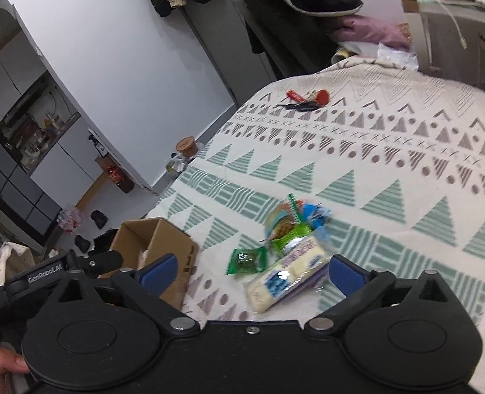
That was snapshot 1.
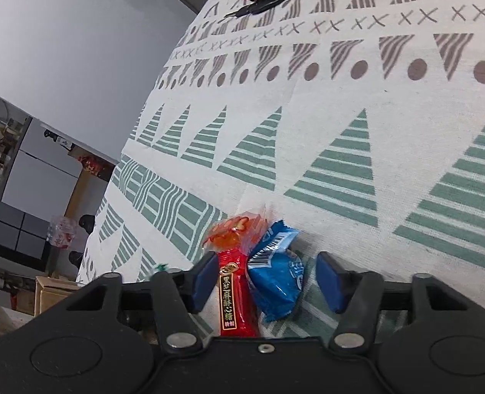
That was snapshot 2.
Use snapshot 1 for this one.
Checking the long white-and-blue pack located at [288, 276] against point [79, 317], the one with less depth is point [79, 317].
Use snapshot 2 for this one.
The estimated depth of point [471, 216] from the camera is 99 millimetres.
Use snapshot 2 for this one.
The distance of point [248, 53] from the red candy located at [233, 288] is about 250 millimetres.
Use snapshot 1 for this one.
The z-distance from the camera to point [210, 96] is 1613 millimetres.
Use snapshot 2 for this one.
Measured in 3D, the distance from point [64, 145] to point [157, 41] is 791 millimetres.
